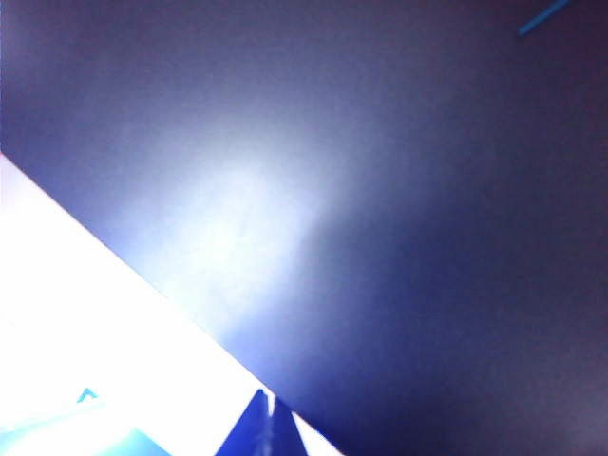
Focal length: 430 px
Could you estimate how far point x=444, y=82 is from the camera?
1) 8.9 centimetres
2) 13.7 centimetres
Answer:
1)
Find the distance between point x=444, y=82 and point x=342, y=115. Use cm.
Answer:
2.2 centimetres
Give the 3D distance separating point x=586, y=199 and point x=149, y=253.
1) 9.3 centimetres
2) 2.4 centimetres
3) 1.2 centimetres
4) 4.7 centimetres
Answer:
1)
